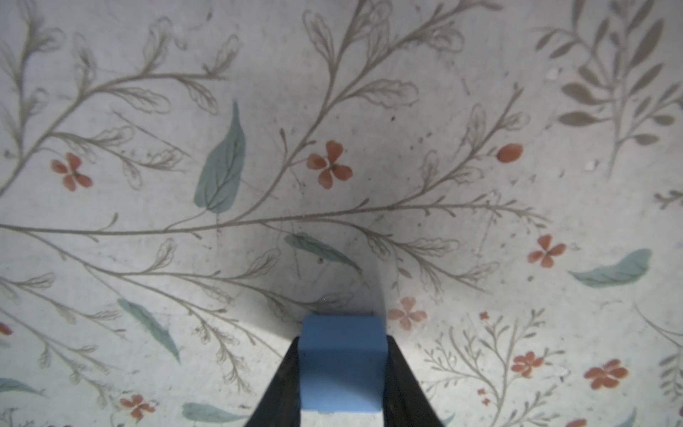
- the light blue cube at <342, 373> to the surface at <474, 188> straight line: 7 cm
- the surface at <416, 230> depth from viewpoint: 9 cm
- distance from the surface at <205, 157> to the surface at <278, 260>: 4 cm
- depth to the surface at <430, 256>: 9 cm
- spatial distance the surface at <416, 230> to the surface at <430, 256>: 1 cm
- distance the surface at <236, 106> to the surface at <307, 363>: 8 cm
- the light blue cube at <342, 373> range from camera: 8 cm
